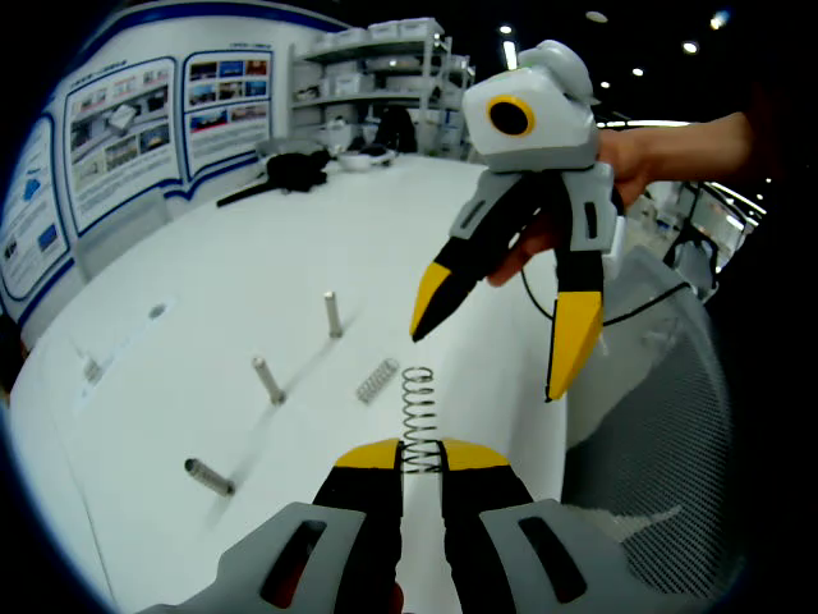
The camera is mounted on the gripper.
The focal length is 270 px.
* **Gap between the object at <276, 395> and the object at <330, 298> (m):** 0.090
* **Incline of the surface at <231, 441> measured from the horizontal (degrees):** 0
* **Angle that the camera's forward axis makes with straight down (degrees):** 51
